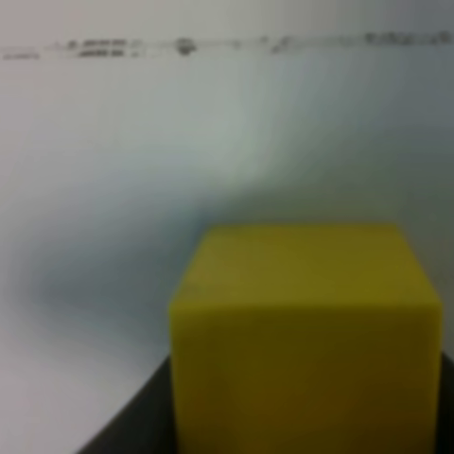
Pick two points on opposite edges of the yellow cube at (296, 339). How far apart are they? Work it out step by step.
Actual span ~ 4.3 cm
Edges: (170, 339), (441, 339)
Span in the image = 441 - 170 = 271 px
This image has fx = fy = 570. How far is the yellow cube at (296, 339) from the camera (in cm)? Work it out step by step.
Distance = focal length * actual span / span in the image = 570 * 4.3 / 271 = 9.0 cm
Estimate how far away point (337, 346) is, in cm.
9.1
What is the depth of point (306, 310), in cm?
9.0
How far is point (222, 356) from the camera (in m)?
0.09
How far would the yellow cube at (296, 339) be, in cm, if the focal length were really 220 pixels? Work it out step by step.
Distance = focal length * actual span / span in the image = 220 * 4.3 / 271 = 3.5 cm
